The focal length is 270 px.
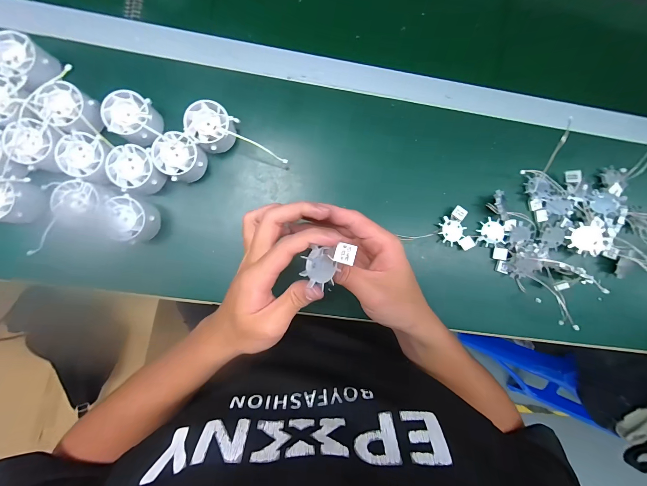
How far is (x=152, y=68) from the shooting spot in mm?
363

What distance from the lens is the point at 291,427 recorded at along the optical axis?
0.219 meters

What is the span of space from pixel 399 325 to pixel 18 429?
0.931 m

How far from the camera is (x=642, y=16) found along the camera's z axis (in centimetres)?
67.4

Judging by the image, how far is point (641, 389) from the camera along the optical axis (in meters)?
0.550

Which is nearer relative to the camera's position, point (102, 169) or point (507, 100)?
point (102, 169)

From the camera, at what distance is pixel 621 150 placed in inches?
14.65

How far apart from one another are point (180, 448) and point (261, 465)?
0.226 feet

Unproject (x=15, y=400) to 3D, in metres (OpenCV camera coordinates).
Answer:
(-0.714, 0.365, 0.635)

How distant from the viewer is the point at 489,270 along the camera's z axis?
0.392 metres

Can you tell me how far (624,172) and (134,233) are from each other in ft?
2.082

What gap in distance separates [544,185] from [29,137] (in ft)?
2.058

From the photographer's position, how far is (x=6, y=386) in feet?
2.058

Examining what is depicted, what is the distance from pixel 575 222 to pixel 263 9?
54.0 cm

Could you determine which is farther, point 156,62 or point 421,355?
point 156,62

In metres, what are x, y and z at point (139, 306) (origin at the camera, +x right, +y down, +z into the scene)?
(-0.496, 0.171, 0.737)

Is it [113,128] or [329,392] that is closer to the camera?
[329,392]

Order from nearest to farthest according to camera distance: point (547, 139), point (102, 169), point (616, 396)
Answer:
point (102, 169) → point (547, 139) → point (616, 396)

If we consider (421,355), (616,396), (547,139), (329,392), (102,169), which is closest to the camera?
(329,392)

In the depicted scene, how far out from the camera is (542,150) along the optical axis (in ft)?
1.147

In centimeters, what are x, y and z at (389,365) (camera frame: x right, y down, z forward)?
(7.1, 13.2, 29.5)

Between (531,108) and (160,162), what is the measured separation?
1.518 feet

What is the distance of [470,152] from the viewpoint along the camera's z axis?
389mm
